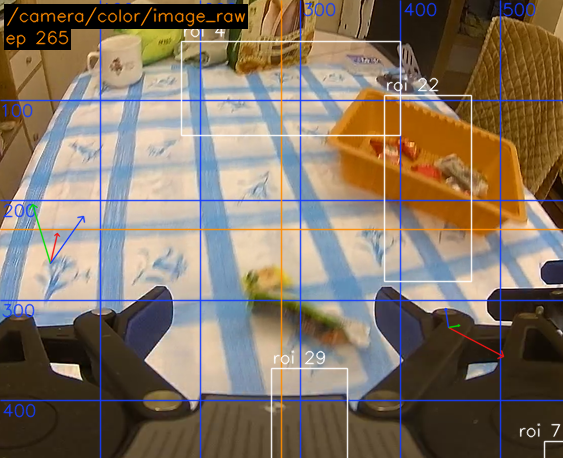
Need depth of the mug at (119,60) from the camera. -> 58.8 cm.
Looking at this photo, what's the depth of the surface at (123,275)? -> 35.9 cm.
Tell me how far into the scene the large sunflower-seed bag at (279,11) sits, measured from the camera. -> 64.7 cm.
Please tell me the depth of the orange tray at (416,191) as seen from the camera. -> 44.8 cm.
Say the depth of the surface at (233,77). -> 69.1 cm.
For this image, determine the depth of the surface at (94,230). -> 39.3 cm.
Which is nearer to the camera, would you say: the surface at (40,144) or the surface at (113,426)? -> The surface at (113,426).
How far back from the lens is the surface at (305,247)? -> 41.3 cm.
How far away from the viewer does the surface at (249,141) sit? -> 54.3 cm.
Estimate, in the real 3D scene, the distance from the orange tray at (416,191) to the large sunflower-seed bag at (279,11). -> 45.7 cm.
